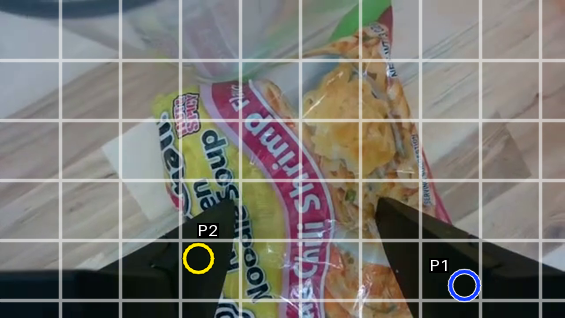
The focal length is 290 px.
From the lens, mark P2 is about 7.1 centimetres away.
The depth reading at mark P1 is 6.4 centimetres.
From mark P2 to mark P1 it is 6.2 centimetres.
